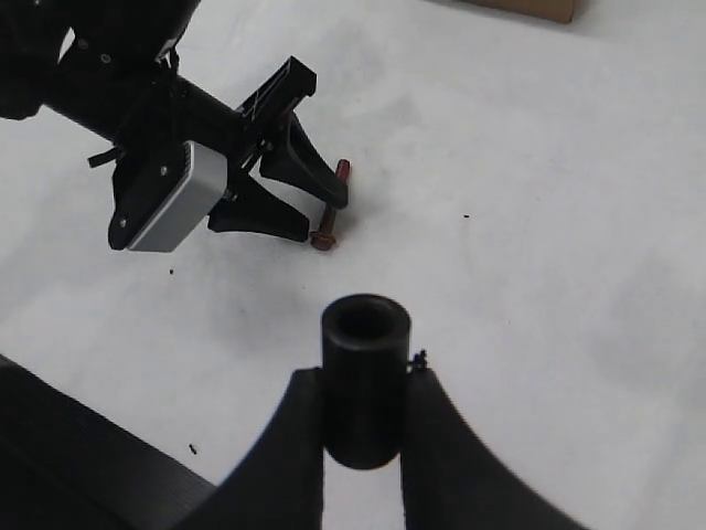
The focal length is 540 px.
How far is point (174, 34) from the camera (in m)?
0.270
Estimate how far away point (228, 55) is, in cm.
49.5
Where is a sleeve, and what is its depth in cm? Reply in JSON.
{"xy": [366, 353], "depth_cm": 9.7}
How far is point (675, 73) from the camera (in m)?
0.405
